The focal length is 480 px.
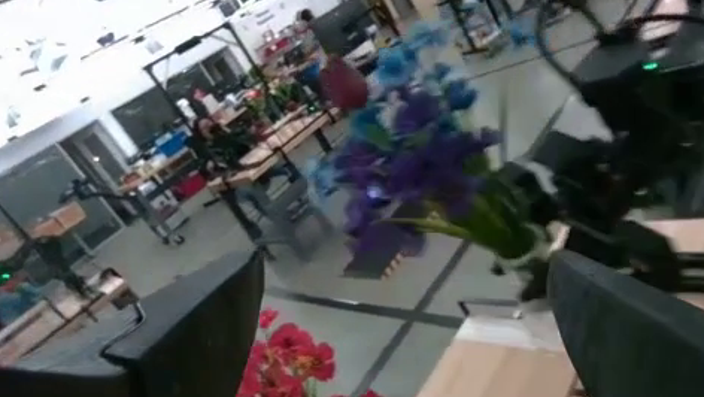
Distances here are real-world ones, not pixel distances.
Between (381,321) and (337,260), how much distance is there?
0.980m

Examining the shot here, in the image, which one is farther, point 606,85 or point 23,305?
point 23,305

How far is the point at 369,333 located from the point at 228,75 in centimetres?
319.3

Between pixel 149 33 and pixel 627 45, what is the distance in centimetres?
501.0

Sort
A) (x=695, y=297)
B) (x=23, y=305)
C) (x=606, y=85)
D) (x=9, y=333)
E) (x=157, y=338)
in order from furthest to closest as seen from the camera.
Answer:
(x=23, y=305), (x=9, y=333), (x=695, y=297), (x=606, y=85), (x=157, y=338)

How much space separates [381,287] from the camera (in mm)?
3002

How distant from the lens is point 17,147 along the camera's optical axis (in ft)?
14.635

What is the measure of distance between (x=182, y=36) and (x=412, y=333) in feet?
12.405

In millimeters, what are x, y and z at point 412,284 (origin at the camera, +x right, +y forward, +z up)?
(361, 2865, -507)

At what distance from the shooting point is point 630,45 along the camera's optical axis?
394 millimetres

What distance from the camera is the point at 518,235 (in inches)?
15.30

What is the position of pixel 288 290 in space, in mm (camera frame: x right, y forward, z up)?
(-465, 3614, -678)

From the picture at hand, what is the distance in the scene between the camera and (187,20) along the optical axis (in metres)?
4.738

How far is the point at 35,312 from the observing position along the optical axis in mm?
2711

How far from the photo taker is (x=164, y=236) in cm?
526.8

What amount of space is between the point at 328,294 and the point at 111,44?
3239mm

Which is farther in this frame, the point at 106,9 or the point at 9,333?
the point at 106,9

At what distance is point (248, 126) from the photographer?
4.180 meters

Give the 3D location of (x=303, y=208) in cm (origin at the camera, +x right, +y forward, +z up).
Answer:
(-41.4, 421.4, -8.3)

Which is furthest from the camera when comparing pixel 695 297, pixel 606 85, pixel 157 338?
pixel 695 297

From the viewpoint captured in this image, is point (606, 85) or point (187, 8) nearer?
point (606, 85)

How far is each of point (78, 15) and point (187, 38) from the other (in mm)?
937

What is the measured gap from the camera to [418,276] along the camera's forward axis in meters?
2.898
